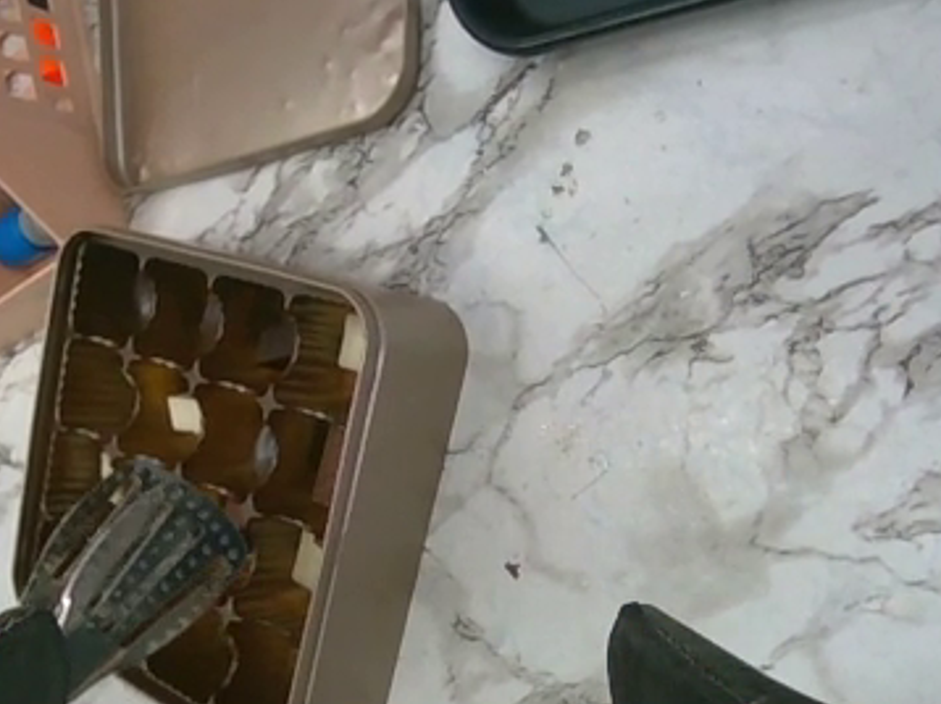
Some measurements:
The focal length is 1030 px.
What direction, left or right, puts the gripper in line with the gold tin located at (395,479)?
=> right
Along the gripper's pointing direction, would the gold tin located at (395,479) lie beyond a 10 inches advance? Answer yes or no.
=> no
